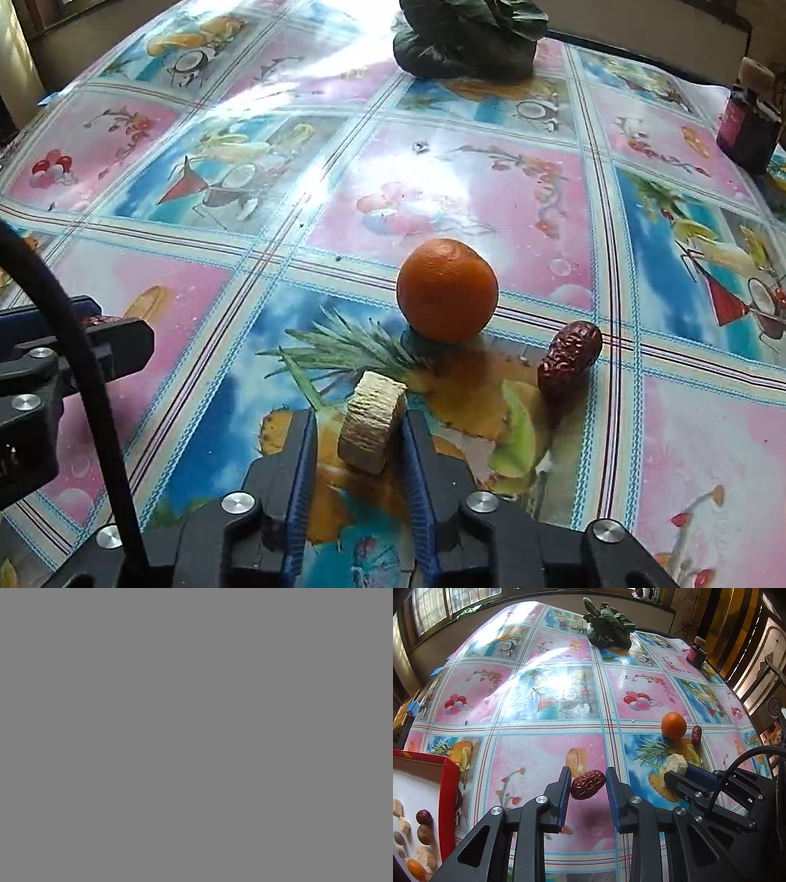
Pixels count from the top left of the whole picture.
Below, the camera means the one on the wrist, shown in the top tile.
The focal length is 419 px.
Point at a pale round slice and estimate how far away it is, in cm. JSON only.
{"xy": [373, 424], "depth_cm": 10.9}
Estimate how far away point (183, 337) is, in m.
0.161
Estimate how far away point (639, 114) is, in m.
0.257
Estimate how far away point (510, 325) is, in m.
0.150
